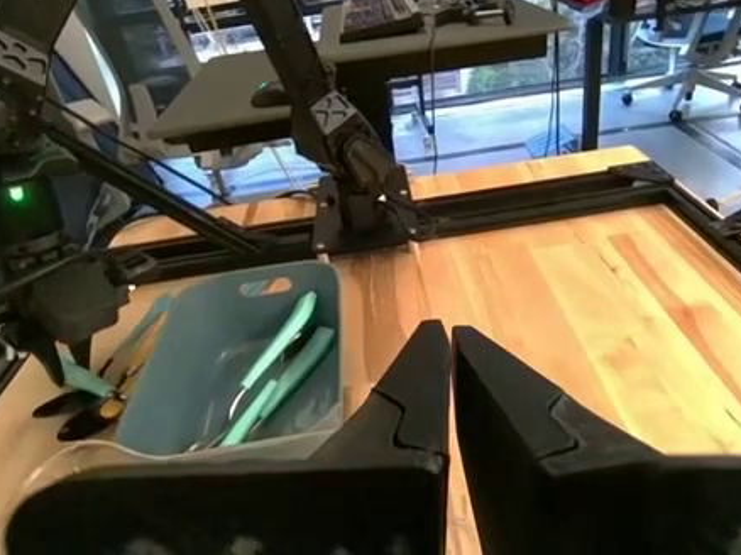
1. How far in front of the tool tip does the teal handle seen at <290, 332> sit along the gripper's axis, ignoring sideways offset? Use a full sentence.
The gripper's remaining advance to be level with the teal handle seen at <290, 332> is 12.8 inches.
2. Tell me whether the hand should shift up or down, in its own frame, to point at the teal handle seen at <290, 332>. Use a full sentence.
To aim directly at the teal handle seen at <290, 332>, the end effector must shift, in its own frame, down.
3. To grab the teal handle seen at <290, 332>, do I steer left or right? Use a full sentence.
To grasp the teal handle seen at <290, 332>, the jaws have to slide left.
